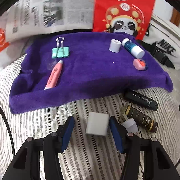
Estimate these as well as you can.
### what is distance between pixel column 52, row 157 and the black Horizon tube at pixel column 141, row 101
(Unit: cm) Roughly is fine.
roughly 15 cm

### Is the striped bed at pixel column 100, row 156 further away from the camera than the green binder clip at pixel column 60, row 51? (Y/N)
N

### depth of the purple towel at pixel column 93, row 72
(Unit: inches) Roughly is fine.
roughly 7 in

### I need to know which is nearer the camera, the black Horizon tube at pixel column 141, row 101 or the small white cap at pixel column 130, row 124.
the small white cap

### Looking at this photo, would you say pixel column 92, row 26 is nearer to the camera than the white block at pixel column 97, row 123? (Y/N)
N

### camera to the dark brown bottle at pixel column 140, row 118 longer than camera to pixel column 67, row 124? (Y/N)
Y

